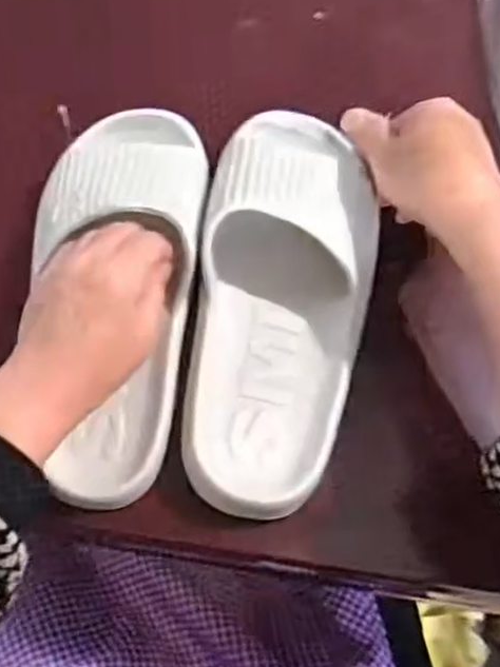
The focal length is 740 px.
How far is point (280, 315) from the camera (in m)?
0.421
